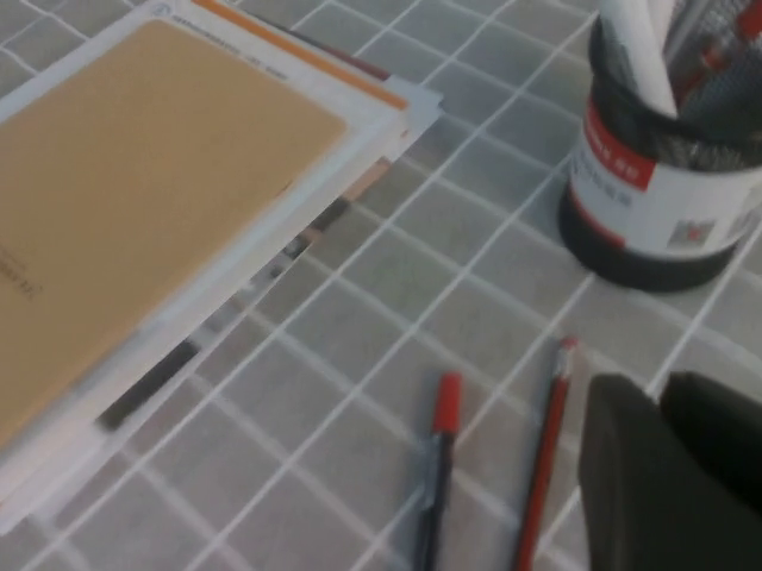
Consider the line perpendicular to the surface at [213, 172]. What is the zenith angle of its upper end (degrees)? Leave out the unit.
1
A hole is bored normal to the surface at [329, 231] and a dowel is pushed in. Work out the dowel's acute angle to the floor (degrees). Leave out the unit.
90
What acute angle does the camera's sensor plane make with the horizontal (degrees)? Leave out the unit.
34
